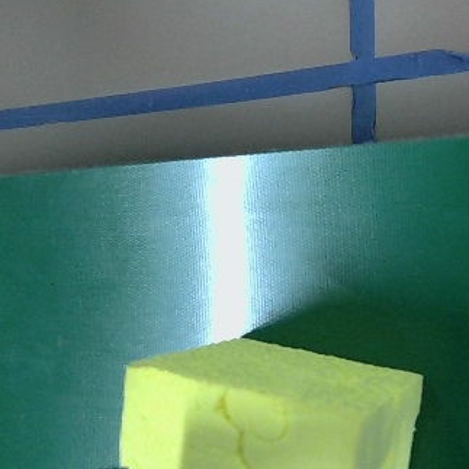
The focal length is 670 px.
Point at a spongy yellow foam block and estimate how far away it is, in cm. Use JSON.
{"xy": [264, 453], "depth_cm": 14.6}
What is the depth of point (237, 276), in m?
0.210
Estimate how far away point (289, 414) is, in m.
0.145
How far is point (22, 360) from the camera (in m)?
0.244
